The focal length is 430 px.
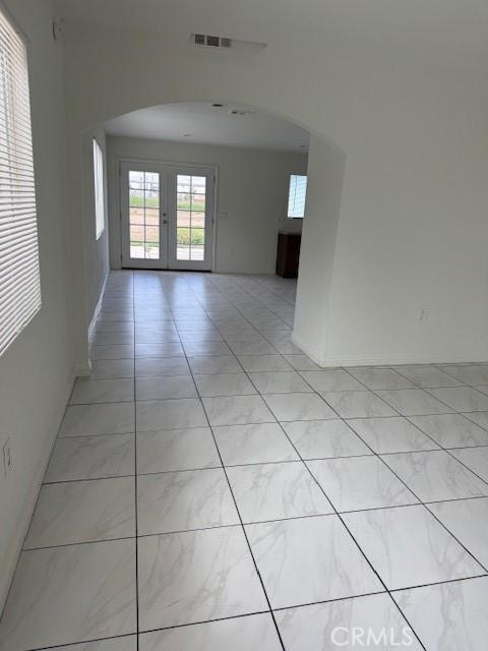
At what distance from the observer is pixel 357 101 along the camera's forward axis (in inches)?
126

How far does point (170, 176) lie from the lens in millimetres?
8078

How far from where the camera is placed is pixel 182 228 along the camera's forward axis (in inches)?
331

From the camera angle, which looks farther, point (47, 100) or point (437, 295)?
point (437, 295)

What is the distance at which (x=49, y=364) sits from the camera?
2307 mm

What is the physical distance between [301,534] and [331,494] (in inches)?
12.9

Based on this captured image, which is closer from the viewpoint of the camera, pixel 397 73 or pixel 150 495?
pixel 150 495

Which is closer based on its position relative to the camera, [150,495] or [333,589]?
[333,589]

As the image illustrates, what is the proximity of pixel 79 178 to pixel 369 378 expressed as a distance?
2.69 m

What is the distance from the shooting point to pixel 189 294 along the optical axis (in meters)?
6.45

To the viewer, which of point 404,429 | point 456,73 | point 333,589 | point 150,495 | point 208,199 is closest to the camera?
point 333,589

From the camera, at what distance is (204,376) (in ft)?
11.2

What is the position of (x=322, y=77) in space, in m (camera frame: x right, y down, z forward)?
(0.57, -1.78, 3.08)

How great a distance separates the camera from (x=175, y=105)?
187 inches

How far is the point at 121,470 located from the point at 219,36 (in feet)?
8.69

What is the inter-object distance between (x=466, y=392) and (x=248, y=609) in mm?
2657

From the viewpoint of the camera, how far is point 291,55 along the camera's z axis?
296 cm

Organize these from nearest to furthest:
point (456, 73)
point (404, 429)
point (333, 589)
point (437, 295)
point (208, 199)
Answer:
1. point (333, 589)
2. point (404, 429)
3. point (456, 73)
4. point (437, 295)
5. point (208, 199)

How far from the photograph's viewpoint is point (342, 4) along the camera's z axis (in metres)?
2.28

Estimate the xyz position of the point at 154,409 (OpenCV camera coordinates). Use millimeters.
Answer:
(-590, 550, 2805)

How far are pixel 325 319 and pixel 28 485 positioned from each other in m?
2.58

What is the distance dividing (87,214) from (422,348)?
10.8ft

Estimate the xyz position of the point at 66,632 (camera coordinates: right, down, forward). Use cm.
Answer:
(-55, 95, 133)
